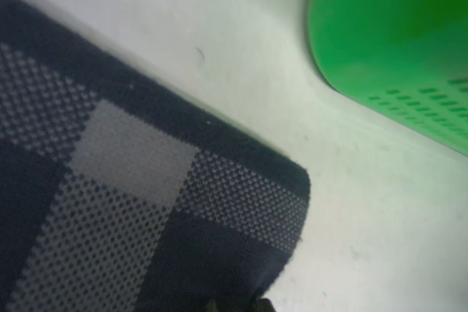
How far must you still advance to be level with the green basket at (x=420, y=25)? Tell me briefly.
Around 1.8 cm to go.
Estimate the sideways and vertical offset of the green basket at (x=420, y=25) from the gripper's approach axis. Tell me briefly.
Shift 6.2 cm right and 9.3 cm up.
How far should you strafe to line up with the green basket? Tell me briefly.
Just about 6.2 cm right.
